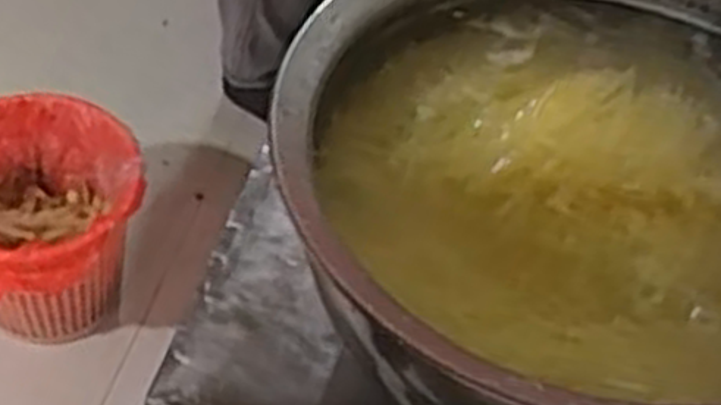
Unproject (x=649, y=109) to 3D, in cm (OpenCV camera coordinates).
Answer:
(13.8, -4.4, 57.7)

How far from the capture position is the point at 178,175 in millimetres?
1681

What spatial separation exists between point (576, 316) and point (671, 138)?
0.116 meters

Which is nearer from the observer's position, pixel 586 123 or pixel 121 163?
pixel 586 123

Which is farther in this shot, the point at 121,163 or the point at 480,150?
the point at 121,163

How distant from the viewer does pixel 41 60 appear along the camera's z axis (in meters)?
1.796

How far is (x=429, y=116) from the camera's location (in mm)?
556

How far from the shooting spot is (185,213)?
1.635 meters

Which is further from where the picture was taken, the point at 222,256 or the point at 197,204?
the point at 197,204

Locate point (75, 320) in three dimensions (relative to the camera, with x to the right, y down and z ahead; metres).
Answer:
(-0.367, 0.152, 1.481)

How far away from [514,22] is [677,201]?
129mm

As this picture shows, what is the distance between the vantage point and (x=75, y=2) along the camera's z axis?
6.082ft

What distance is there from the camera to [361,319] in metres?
0.458

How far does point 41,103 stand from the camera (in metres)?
1.435

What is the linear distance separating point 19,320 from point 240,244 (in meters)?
0.891

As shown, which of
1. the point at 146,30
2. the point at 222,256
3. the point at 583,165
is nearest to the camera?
the point at 583,165

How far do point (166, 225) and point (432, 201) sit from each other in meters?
1.126

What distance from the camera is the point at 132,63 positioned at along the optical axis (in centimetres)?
179.7

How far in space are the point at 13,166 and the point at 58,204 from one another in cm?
7.5

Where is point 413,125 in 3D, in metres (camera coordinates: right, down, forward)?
(0.024, -0.036, 0.554)

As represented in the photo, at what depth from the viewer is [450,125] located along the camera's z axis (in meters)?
0.558

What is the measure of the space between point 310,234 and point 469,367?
8.4 centimetres

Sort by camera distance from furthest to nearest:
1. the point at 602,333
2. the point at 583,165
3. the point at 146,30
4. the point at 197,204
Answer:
1. the point at 146,30
2. the point at 197,204
3. the point at 583,165
4. the point at 602,333
